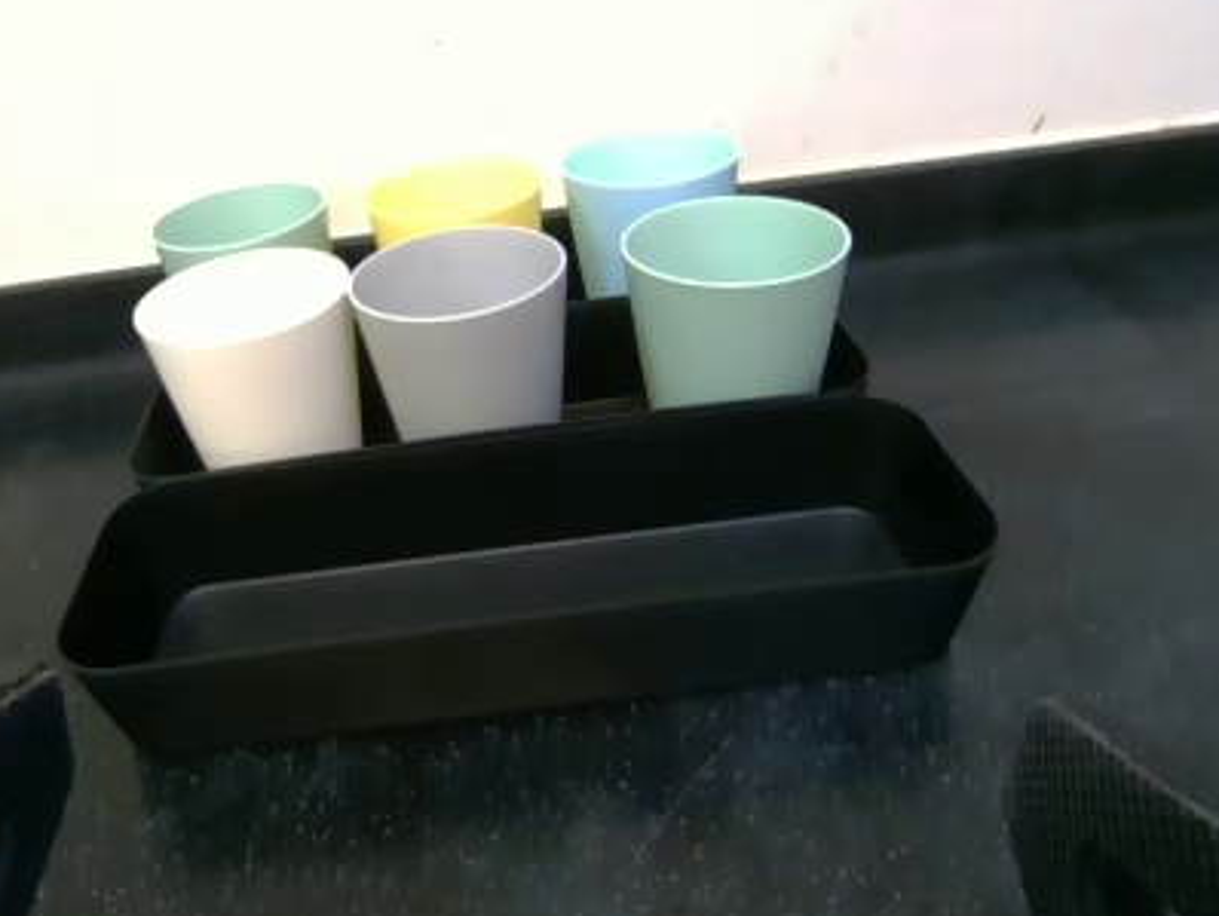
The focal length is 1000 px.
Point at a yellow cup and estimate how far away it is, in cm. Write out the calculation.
Position in the image: (491, 179)
Edges: (370, 211), (541, 190)
Apparent span = √((541 - 370)² + (211 - 190)²) = 172 px
Physical span ≈ 7.3 cm
Distance = focal length · physical span / apparent span = 1000 · 7.3 / 172 = 42.4 cm
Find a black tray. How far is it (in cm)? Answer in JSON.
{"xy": [696, 546], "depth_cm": 33.8}
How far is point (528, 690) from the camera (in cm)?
27.4
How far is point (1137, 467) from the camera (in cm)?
34.7
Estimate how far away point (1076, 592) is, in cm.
30.0
